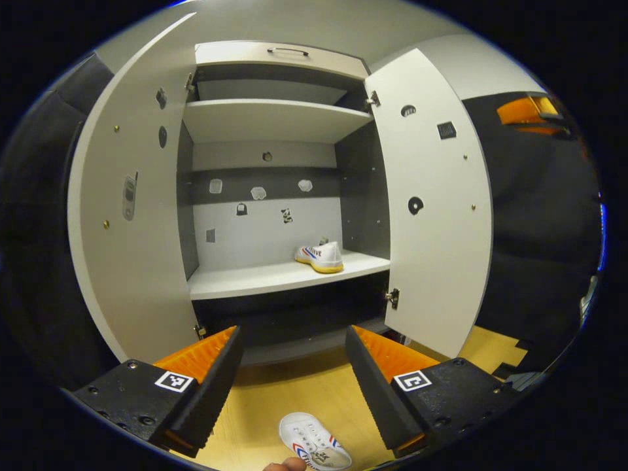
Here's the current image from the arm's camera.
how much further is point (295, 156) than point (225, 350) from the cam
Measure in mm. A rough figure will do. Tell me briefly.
Seen from the camera, point (295, 156) lies further off than point (225, 350) by about 540 millimeters.

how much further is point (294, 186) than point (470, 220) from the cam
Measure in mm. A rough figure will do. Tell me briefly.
Seen from the camera, point (294, 186) lies further off than point (470, 220) by about 364 millimeters.

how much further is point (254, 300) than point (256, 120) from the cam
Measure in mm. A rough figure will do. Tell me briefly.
Seen from the camera, point (254, 300) lies further off than point (256, 120) by about 163 millimeters.

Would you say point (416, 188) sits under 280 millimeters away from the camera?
No.

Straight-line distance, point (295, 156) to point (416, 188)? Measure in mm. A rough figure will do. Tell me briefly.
In the real scene, point (295, 156) and point (416, 188) are separated by 409 millimeters, point to point.

